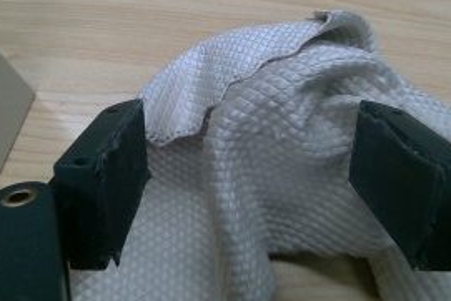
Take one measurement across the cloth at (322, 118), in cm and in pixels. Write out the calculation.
True span ≈ 8.1 cm
Edges: (322, 12), (322, 255)
Apparent span = 255 - 12 = 243 px
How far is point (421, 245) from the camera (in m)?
0.068
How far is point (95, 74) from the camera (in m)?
0.178
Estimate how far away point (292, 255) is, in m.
0.132
